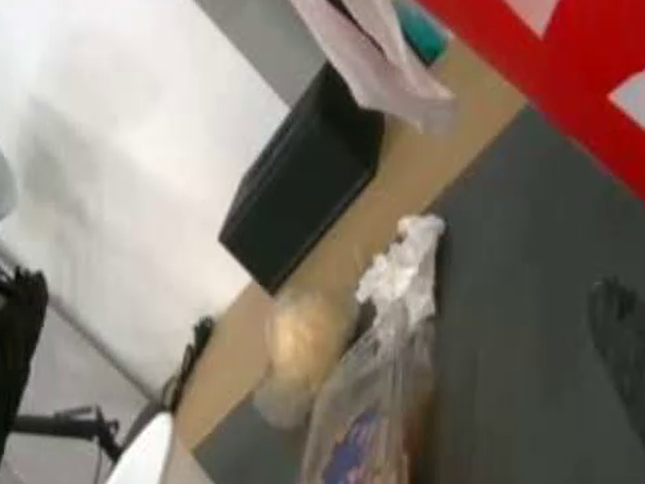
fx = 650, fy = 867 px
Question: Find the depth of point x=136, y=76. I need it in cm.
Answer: 90.4cm

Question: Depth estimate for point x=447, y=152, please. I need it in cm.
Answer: 64.5cm

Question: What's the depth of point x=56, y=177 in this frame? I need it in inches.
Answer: 40.3in

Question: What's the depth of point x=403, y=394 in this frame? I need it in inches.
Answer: 16.6in

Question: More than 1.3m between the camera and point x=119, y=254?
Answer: No

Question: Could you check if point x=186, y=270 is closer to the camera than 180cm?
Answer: Yes

